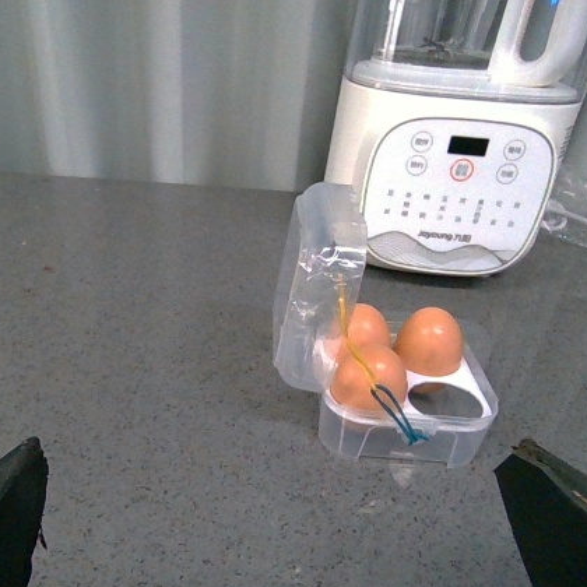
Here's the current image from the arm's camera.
### Work out how far left or right the box near (x=324, y=257) is from the claw.
A. left: 1.5 inches
B. right: 1.5 inches
B

### how far till the fingertips are even with the box near (x=324, y=257)
A. 6.7 inches
B. 23.2 inches
C. 43.1 inches
D. 12.5 inches
A

